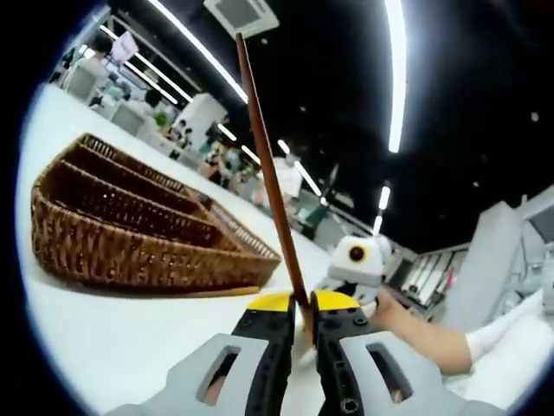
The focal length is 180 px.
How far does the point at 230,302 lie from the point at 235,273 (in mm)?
38

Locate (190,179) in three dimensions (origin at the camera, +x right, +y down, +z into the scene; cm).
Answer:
(-47.9, -15.5, 73.1)

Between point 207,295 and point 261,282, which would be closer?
point 207,295

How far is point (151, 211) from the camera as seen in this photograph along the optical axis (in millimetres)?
159

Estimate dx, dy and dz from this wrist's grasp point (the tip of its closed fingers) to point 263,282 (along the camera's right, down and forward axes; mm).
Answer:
(-49, 59, 153)

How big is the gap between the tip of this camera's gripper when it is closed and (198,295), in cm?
10.6

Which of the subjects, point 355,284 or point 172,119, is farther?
point 172,119

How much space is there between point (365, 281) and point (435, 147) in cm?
276.2

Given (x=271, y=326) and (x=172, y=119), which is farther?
(x=172, y=119)

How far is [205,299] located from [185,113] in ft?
14.358

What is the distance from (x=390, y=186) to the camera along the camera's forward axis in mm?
3521

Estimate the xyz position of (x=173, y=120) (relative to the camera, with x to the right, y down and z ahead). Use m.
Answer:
(-2.868, -2.200, 3.183)

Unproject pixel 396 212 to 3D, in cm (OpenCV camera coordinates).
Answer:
(259.1, -2.6, 419.4)

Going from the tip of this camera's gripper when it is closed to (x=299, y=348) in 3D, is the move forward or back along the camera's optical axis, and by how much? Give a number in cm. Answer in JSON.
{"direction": "forward", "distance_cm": 4.2}

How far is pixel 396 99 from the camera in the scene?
61.59 inches

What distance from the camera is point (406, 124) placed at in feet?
6.427

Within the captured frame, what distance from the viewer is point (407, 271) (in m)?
2.774

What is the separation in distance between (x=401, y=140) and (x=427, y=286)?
327.9 cm

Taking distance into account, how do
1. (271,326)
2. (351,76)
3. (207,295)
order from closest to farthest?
(271,326), (207,295), (351,76)

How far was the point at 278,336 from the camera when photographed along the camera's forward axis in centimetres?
6.2

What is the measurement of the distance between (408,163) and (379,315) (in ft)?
10.311

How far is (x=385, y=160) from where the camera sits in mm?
2944

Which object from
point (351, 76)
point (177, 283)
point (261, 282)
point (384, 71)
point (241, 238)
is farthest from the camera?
point (351, 76)

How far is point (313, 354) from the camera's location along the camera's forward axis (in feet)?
0.545

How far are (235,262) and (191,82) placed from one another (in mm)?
4671

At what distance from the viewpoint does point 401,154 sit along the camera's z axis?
254.8 cm

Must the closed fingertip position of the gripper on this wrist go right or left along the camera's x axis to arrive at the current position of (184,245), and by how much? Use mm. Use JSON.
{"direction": "left", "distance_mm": 89}
